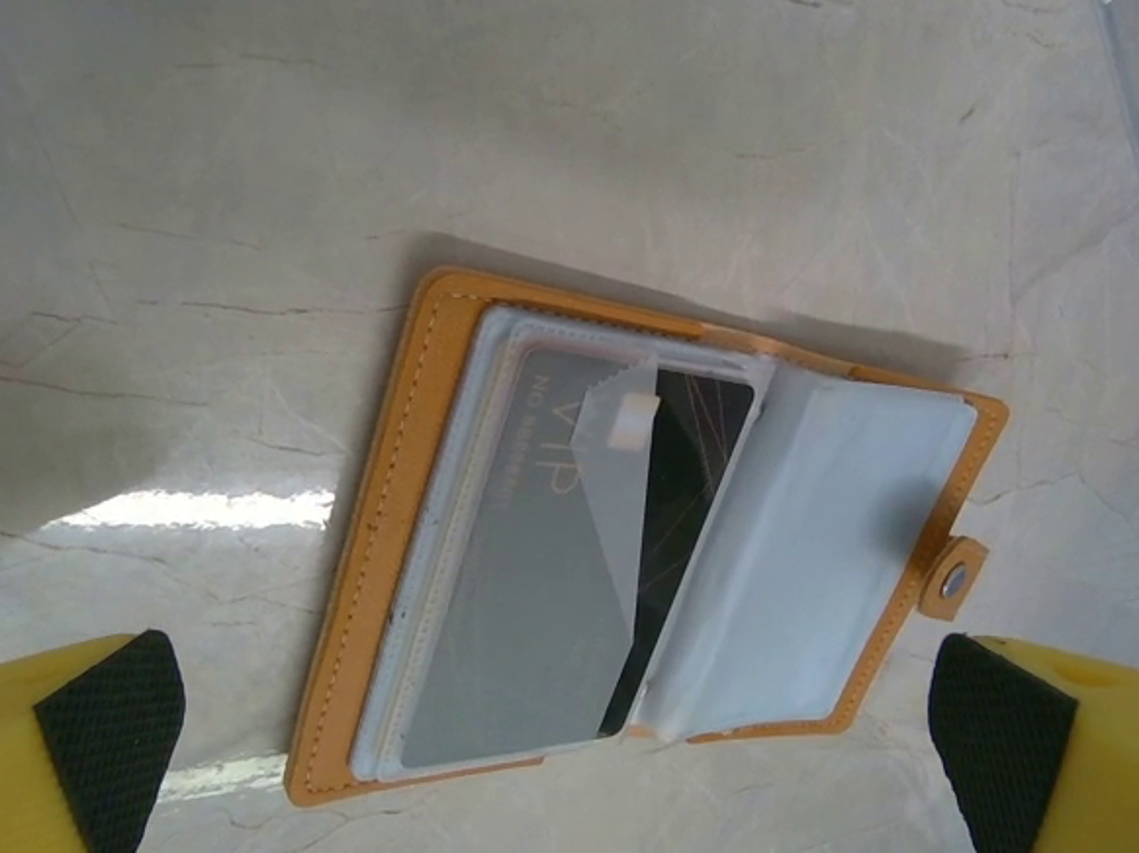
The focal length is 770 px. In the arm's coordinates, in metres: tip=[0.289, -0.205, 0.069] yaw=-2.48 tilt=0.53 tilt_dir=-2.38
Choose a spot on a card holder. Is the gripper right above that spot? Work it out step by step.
Card holder: at (404, 501)
Where the gripper would land: (419, 509)
Offset right in the picture ≈ -0.002 m
Offset up in the picture ≈ 0.000 m
Picture right, in the arm's axes = (cos(yaw), sin(yaw)) = (cos(-2.48), sin(-2.48)) = (-0.789, -0.614)
Picture up, in the arm's axes = (-sin(yaw), cos(yaw)) = (0.614, -0.789)
Move = offset right · picture right + offset up · picture up = -0.002 · (-0.789, -0.614) + 0.000 · (0.614, -0.789) = (0.002, 0.001) m
Target = tip + move = (0.289, -0.205) + (0.002, 0.001) = (0.291, -0.204) m
Length of the move = √(0.002² + 0.001²) = 0.002 m
Lined up (within 0.02 m)? 0.002 < 0.02, so yes
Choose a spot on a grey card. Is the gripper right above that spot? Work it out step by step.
Grey card: at (521, 599)
Where the gripper would land: (419, 509)
Offset right in the picture ≈ 0.017 m
Offset up in the picture ≈ -0.025 m
Picture right, in the arm's axes = (cos(yaw), sin(yaw)) = (cos(-2.48), sin(-2.48)) = (-0.789, -0.614)
Picture up, in the arm's axes = (-sin(yaw), cos(yaw)) = (0.614, -0.789)
Move = offset right · picture right + offset up · picture up = 0.017 · (-0.789, -0.614) + (-0.025) · (0.614, -0.789) = (-0.029, 0.009) m
Target = tip + move = (0.289, -0.205) + (-0.029, 0.009) = (0.260, -0.196) m
Length of the move = √((-0.029)² + 0.009²) = 0.030 m
Lined up (within 0.02 m)? 0.030 ≥ 0.02, so no
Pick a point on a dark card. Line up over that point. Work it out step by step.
Dark card: at (695, 482)
Where the gripper would land: (419, 509)
Offset right in the picture ≈ 0.056 m
Offset up in the picture ≈ -0.009 m (measured parallel to the ground, though from here the point appears above the landing spot)
Picture right, in the arm's axes = (cos(yaw), sin(yaw)) = (cos(-2.48), sin(-2.48)) = (-0.789, -0.614)
Picture up, in the arm's axes = (-sin(yaw), cos(yaw)) = (0.614, -0.789)
Move = offset right · picture right + offset up · picture up = 0.056 · (-0.789, -0.614) + (-0.009) · (0.614, -0.789) = (-0.050, -0.027) m
Target = tip + move = (0.289, -0.205) + (-0.050, -0.027) = (0.239, -0.232) m
Length of the move = √((-0.050)² + (-0.027)²) = 0.057 m
Lined up before moving (within 0.02 m)? 0.057 ≥ 0.02, so no
